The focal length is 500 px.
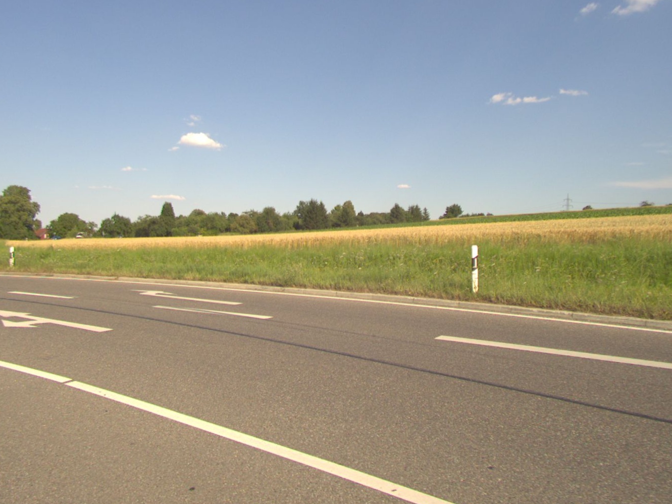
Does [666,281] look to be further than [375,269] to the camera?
No

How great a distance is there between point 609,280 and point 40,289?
15.0 metres

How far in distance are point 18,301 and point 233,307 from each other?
610 centimetres

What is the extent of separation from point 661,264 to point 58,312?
12.2 m

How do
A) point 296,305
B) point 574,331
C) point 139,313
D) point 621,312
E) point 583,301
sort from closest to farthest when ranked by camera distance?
point 574,331 → point 621,312 → point 583,301 → point 139,313 → point 296,305

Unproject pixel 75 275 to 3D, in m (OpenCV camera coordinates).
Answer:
(-9.65, 0.87, 18.22)

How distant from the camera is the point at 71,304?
11.1 meters

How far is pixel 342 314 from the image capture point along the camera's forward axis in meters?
9.01

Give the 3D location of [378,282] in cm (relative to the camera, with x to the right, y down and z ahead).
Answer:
(96, 68, 1160)

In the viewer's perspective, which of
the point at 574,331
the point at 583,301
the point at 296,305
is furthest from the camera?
the point at 296,305

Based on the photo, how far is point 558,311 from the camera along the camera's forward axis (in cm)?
837

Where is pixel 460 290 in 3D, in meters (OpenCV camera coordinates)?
(2.49, 0.75, 10.32)

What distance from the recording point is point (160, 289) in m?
14.0

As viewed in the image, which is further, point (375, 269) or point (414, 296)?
point (375, 269)

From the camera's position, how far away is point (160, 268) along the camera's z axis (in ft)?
52.9

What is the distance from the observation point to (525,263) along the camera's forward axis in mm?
12598

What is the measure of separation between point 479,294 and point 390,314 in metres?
1.91

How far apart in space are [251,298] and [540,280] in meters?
6.19

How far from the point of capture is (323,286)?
12018 millimetres

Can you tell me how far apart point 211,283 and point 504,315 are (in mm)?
8526

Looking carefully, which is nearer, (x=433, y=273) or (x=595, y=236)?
(x=433, y=273)

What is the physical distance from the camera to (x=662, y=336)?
692 centimetres

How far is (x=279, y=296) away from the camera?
39.3 feet
